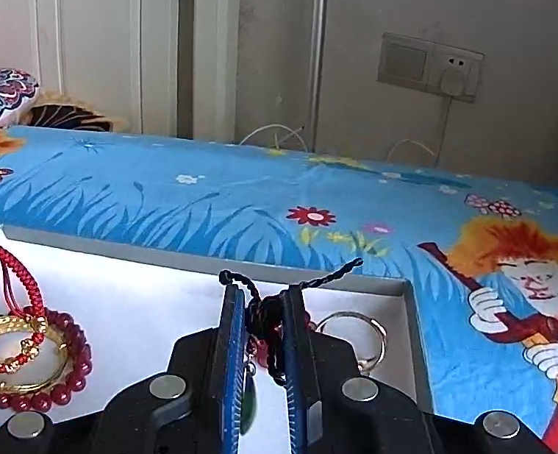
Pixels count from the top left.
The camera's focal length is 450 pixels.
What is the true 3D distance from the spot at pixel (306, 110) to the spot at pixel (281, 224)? 16.8 inches
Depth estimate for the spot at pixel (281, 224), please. 15.1 inches
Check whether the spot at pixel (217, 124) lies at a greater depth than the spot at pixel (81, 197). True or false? true
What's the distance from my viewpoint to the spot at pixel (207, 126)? 33.5 inches
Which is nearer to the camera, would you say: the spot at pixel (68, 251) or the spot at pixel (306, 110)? the spot at pixel (68, 251)
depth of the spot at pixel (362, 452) 2.6 inches
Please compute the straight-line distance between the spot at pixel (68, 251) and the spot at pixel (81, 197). 4.4 inches
